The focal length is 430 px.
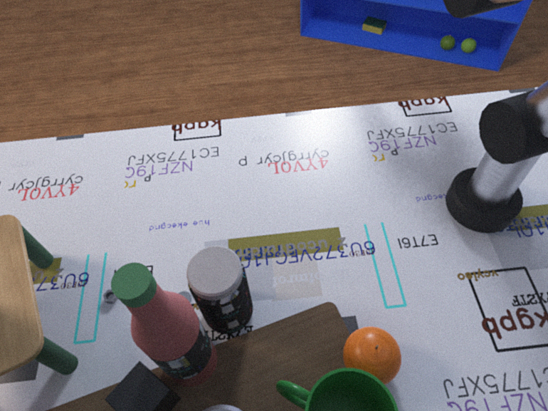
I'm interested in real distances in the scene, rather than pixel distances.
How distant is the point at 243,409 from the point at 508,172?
0.417m

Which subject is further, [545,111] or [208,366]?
[208,366]

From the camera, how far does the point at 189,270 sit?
0.449m

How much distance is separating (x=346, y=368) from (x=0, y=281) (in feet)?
1.276

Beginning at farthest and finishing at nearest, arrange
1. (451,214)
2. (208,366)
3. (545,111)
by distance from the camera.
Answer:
(451,214), (208,366), (545,111)

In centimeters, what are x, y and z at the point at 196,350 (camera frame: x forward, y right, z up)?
(42.2, -7.7, -14.2)

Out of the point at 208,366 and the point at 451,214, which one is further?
the point at 451,214

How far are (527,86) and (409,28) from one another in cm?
58.0

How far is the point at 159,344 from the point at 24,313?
7.30 inches

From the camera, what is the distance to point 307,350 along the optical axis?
1.689ft

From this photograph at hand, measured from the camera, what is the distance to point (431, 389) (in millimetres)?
488

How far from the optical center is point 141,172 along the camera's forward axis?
68.4 cm

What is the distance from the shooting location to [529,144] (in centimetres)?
45.1

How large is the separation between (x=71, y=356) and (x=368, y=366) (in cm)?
34.3

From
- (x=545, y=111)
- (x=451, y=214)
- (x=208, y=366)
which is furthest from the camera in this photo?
(x=451, y=214)

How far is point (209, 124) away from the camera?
737 millimetres

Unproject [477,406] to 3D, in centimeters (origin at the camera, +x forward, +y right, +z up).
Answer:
(47.6, 22.6, -22.3)

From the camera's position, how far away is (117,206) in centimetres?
64.8

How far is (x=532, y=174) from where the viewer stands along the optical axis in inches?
25.56

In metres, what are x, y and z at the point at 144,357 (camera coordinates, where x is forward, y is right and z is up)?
(0.521, -0.158, -0.185)

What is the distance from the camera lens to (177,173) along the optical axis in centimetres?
68.0

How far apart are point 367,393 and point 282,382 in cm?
10.0
